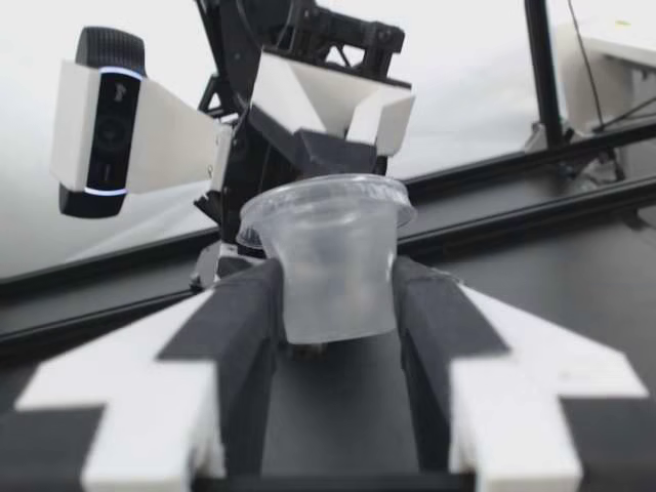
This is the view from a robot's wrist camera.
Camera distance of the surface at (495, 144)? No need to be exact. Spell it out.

Eight hundred fifty-five millimetres

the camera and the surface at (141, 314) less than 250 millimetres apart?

No

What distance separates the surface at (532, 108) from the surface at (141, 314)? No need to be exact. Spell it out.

Five hundred thirty-four millimetres

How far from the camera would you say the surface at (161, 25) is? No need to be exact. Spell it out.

Seven hundred ninety-four millimetres

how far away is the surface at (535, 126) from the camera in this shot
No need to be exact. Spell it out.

Seven hundred seventy-two millimetres

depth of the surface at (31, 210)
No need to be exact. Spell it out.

Eight hundred fifty-eight millimetres

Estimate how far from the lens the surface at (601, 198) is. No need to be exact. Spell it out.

Six hundred two millimetres

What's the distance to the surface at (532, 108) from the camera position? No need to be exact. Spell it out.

Eight hundred thirty-one millimetres

